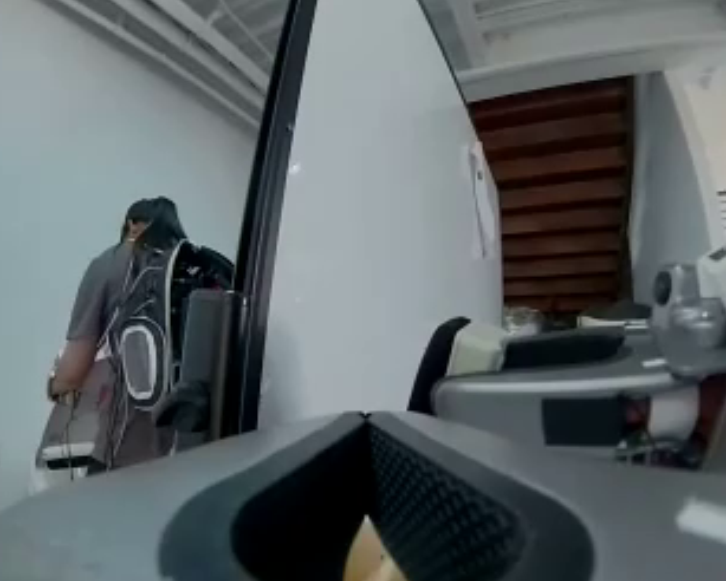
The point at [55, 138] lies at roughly 42 inches from the camera.
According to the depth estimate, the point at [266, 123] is 8 inches from the camera.
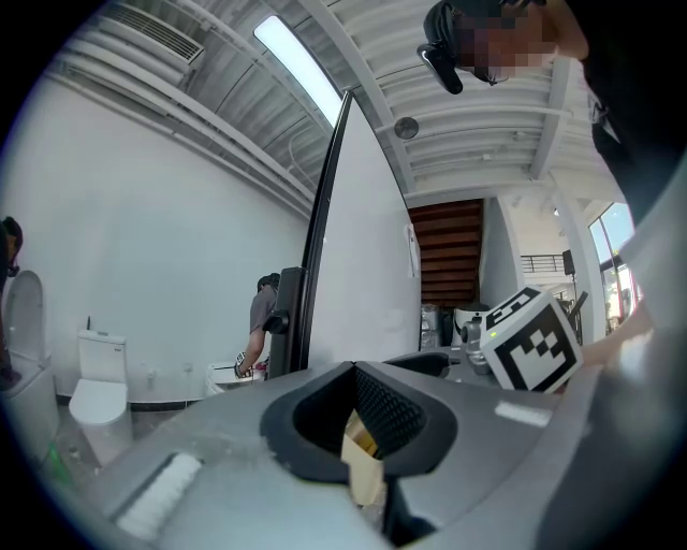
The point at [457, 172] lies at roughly 54 inches from the camera.
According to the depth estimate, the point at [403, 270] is 24 inches from the camera.
